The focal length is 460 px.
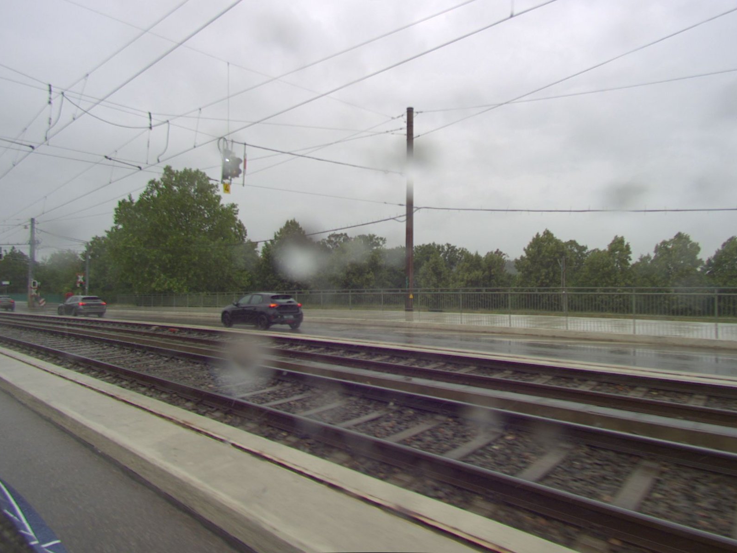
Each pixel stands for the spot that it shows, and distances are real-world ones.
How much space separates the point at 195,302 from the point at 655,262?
62.8 meters

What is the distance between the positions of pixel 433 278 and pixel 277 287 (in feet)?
79.5

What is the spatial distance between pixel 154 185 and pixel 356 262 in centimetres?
2771

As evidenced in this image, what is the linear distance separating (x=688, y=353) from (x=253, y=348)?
11961 millimetres

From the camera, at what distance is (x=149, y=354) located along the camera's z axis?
10.3 m

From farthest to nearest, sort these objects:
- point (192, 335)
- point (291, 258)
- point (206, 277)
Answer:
point (291, 258)
point (206, 277)
point (192, 335)

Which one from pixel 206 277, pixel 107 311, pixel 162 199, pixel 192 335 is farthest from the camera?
pixel 206 277

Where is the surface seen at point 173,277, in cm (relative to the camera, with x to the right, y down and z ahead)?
(-1965, 5, 4674)

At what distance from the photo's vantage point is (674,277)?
63057 millimetres

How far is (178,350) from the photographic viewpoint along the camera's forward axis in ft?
34.8

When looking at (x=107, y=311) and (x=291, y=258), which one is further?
(x=291, y=258)

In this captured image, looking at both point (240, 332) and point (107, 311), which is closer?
point (240, 332)

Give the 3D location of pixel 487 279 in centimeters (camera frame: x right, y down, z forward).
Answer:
(1637, 35, 6326)

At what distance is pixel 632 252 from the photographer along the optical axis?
64683mm

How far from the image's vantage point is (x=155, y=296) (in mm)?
46797

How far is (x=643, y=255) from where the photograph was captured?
68.2m

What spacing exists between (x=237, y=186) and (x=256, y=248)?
163 feet

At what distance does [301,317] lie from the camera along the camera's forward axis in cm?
1682

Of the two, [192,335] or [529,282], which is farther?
[529,282]

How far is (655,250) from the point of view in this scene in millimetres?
67220

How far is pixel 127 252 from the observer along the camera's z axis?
148 ft

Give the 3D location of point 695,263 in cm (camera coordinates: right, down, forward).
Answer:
(4514, -179, 6261)

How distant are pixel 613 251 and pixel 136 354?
223ft
